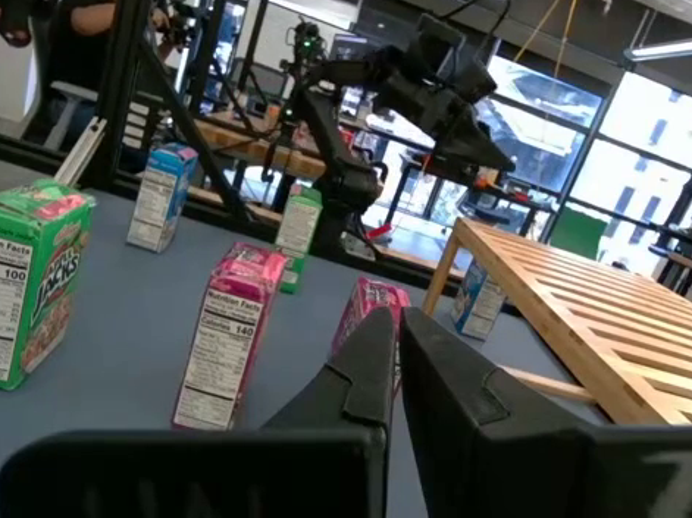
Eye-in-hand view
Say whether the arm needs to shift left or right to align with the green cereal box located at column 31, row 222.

left

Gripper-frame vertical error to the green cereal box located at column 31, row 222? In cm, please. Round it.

down by 2 centimetres

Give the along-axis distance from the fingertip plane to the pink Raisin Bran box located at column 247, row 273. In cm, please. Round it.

18 centimetres

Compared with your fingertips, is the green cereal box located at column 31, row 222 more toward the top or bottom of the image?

top

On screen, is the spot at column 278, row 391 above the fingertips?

no

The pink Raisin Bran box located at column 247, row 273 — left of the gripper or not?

yes

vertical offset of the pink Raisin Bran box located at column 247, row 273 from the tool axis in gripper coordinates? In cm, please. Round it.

down by 6 centimetres

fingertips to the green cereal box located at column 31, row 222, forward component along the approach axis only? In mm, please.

166 millimetres

